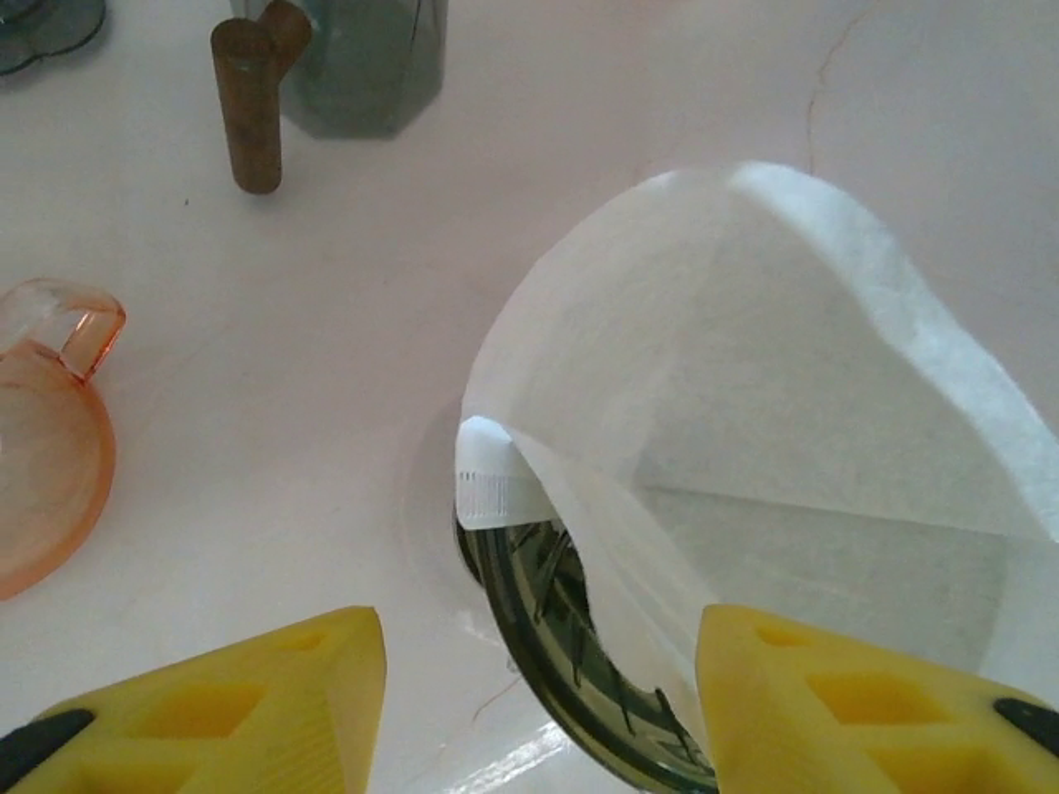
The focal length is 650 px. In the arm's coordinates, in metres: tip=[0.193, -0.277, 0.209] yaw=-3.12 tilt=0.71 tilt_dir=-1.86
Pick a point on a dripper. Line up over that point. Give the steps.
Dripper: pixel (563, 662)
Where the gripper would land: (539, 637)
Gap right in the image ≈ 0.005 m
Gap up in the image ≈ -0.004 m
Image right, in the arm's axes = (cos(yaw), sin(yaw)) = (cos(-3.12), sin(-3.12)) = (-1.000, -0.022)
Image up, in the arm's axes = (-sin(yaw), cos(yaw)) = (0.022, -1.000)
Move = gap right * image right + gap up * image up = 0.005 * (-1.000, -0.022) + (-0.004) * (0.022, -1.000) = (-0.005, 0.004) m
Target = tip + move = (0.193, -0.277) + (-0.005, 0.004) = (0.188, -0.273) m
Length of the move = sqrt((-0.005)^2 + 0.004^2) = 0.006 m
Already lined up (within 0.02 m)? 0.006 < 0.02, so yes
